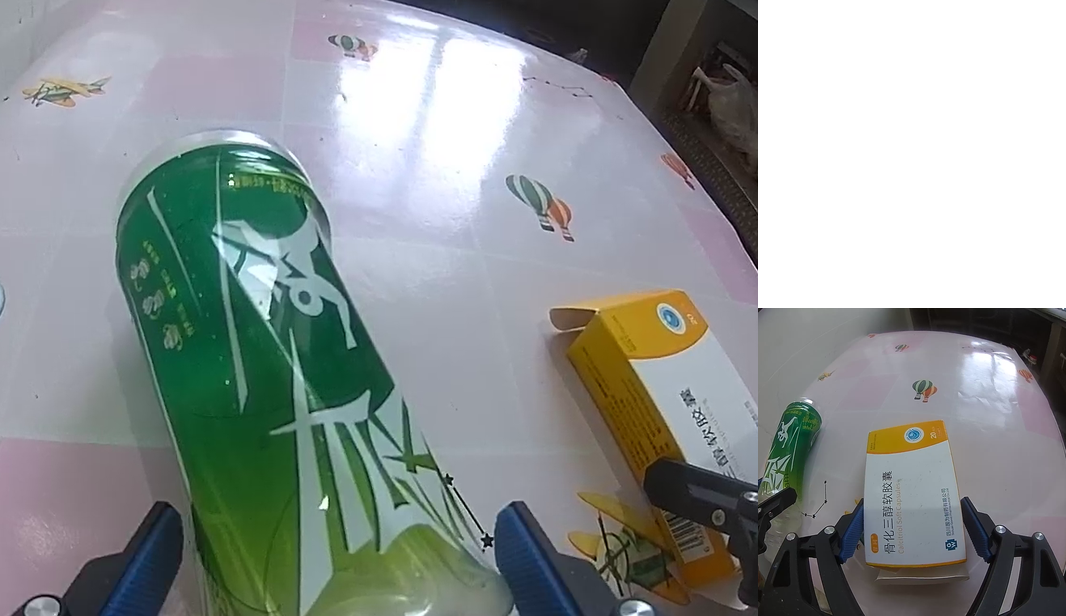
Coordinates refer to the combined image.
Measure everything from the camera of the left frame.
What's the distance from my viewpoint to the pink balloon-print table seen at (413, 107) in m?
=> 0.314
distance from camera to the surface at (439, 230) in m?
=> 0.237
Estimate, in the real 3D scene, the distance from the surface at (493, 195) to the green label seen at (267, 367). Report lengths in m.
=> 0.200
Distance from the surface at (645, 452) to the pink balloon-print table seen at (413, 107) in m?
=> 0.250
